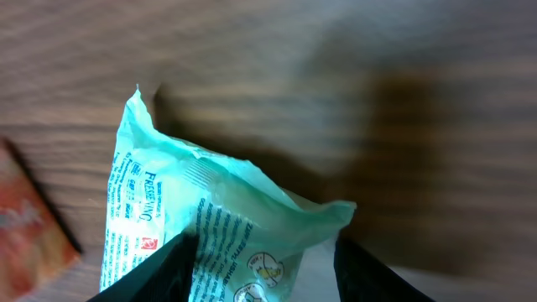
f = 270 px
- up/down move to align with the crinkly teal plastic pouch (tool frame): Up: 2.1 cm
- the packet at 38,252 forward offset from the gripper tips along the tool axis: 2.2 cm
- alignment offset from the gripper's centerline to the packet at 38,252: Left: 10.6 cm / down: 2.5 cm
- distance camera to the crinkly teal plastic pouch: 9.2 cm
